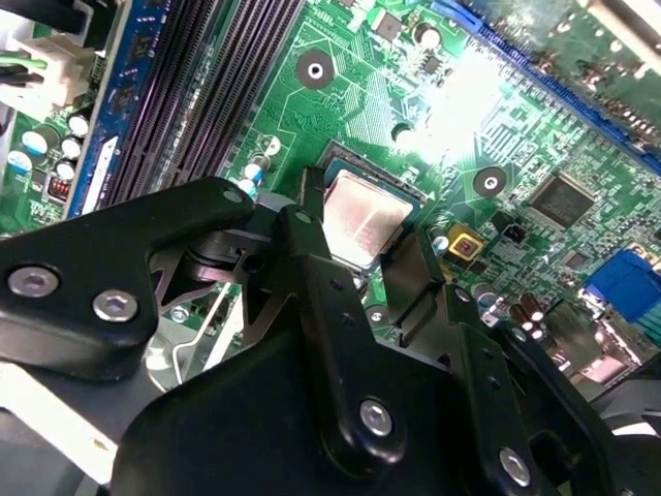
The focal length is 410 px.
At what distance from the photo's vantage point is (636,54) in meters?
0.064

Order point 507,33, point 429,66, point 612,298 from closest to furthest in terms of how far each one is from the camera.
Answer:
point 507,33
point 429,66
point 612,298

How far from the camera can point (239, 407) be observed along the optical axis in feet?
0.205

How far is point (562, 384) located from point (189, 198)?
10.6 cm

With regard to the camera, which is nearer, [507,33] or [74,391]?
[74,391]

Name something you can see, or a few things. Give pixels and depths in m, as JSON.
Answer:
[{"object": "cpu", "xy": [362, 211], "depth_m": 0.151}]

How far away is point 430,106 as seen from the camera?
0.450 feet

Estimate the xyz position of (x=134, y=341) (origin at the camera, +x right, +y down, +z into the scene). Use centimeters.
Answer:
(-3.0, 1.5, 6.3)

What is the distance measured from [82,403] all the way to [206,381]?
18 mm

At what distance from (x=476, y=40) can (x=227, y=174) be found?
94 mm

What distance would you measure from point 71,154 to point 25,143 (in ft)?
0.056

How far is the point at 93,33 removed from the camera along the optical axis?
0.108 metres

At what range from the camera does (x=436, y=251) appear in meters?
0.160

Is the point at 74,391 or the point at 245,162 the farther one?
the point at 245,162

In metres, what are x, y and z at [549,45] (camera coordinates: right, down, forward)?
(0.050, -0.045, 0.091)

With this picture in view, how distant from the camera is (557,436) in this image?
97 mm

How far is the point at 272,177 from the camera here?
15.0 cm

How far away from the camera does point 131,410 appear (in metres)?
0.063
